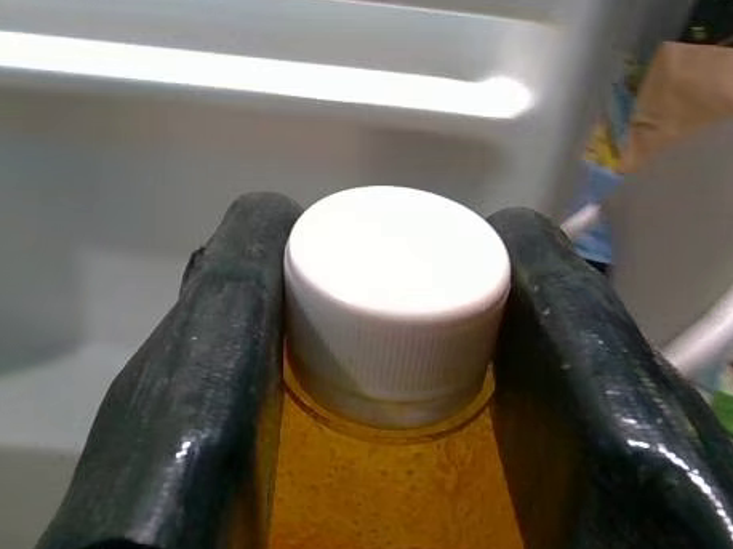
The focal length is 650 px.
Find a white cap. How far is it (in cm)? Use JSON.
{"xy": [399, 274], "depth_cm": 7.5}
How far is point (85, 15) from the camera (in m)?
0.23
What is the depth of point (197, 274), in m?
0.07
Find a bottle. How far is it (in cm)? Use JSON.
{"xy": [391, 506], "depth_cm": 8.3}
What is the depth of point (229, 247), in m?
0.08
